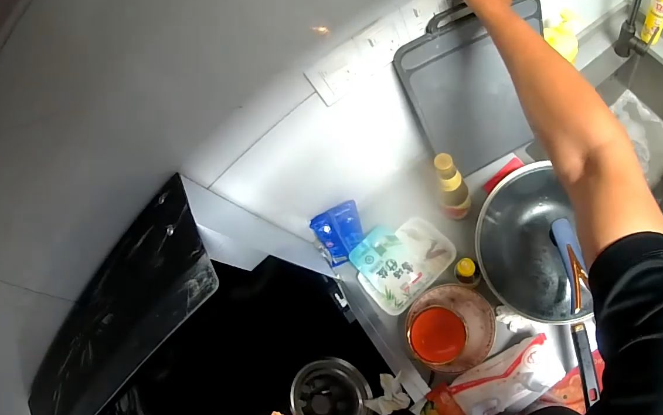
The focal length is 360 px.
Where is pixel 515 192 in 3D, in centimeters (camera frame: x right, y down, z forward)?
(40.0, -3.4, 71.6)

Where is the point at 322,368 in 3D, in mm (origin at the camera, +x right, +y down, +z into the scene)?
(-33, 383, 806)

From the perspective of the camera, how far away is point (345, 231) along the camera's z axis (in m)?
0.81

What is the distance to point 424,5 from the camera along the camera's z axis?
1.576ft

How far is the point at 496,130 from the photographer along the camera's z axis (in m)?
0.72

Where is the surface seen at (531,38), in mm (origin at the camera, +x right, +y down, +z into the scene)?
(218, -198, 332)

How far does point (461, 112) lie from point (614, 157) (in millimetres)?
417

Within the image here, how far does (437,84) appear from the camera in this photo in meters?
0.58

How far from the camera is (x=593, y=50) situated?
2.409 ft

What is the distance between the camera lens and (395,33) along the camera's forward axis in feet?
1.66

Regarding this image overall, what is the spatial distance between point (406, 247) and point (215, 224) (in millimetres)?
433

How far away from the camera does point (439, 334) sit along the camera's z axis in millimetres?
619

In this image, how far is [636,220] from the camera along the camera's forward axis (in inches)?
7.87

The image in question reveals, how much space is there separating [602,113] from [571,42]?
49.3cm

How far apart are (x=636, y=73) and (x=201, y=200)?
3.940 ft

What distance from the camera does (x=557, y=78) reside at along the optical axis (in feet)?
0.98
